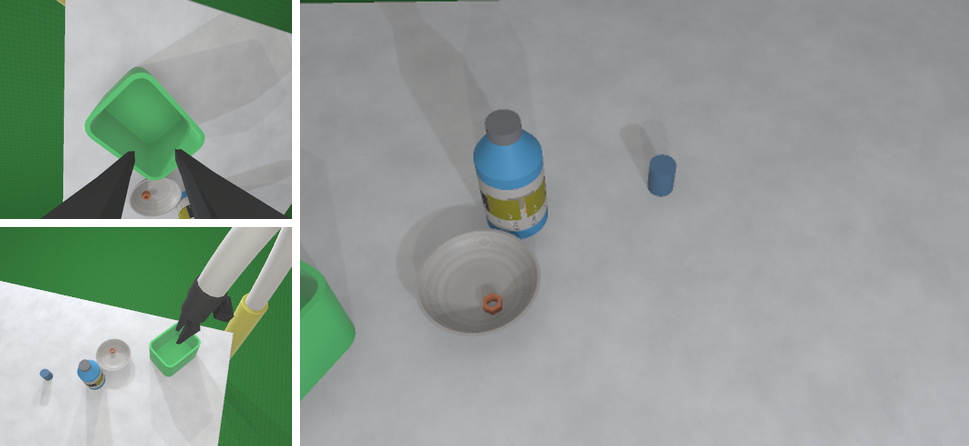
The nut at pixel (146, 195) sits 32.0 cm from the camera.
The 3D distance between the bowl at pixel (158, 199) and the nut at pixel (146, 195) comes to 3.3 cm.
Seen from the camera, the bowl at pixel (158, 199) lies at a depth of 32.7 cm.
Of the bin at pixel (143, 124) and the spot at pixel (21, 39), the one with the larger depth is the spot at pixel (21, 39).
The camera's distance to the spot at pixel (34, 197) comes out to 122.6 cm.
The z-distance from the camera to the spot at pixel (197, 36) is 21.9 cm.
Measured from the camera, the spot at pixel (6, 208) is 123.8 cm away.
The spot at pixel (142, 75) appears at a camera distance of 15.1 cm.
